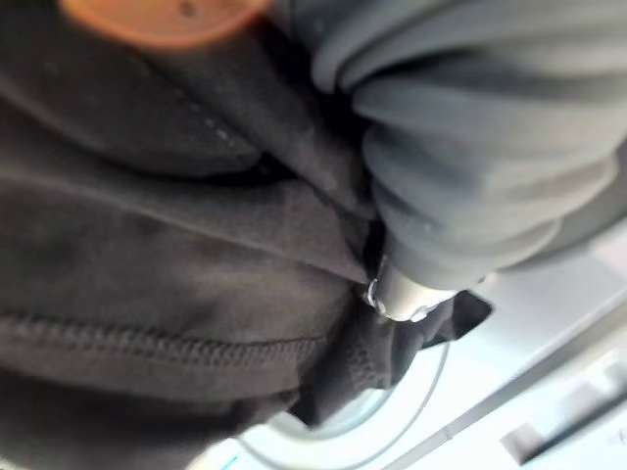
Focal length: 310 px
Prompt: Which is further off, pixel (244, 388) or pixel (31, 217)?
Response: The more distant is pixel (244, 388).

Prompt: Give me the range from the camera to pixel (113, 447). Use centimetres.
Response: 7.7 centimetres from the camera.

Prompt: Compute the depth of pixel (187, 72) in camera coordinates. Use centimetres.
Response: Roughly 6.8 centimetres.

